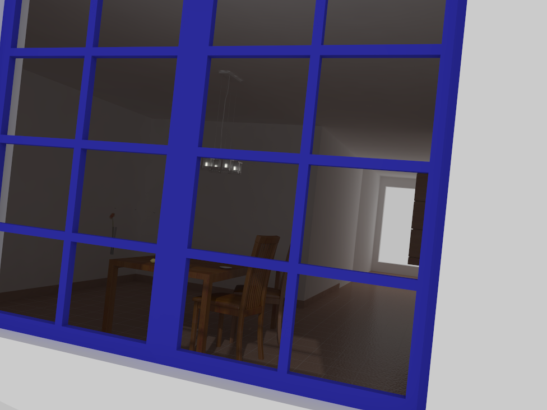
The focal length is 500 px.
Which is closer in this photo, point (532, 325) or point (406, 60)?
point (532, 325)

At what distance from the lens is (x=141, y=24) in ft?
11.8

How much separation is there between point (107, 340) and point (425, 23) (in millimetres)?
2544

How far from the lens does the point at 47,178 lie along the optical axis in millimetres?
5799

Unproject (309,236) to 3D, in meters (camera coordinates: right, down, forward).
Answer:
(0.49, 0.42, 6.77)

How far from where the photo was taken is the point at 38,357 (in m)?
1.71

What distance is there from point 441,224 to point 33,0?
3193 mm

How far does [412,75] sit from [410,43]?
74 centimetres

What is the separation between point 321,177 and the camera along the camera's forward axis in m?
7.03

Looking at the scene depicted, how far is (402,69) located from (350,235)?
5893 millimetres

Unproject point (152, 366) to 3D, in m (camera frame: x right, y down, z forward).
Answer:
(-0.39, 0.53, 1.62)

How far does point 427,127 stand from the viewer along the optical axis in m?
6.17

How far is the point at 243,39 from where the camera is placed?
367 cm

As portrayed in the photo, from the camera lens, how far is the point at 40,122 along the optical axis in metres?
5.62

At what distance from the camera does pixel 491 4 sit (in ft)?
4.24

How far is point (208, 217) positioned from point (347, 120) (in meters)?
2.47

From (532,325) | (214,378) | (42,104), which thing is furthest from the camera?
(42,104)

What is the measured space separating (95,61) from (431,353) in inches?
59.3

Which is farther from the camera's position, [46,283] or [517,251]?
[46,283]

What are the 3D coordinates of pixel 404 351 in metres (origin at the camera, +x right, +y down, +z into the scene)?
(1.31, 1.47, 4.97)

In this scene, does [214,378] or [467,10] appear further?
[214,378]

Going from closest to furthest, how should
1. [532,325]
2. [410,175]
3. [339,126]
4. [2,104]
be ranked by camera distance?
[532,325], [2,104], [339,126], [410,175]

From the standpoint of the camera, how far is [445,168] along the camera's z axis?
54.7 inches
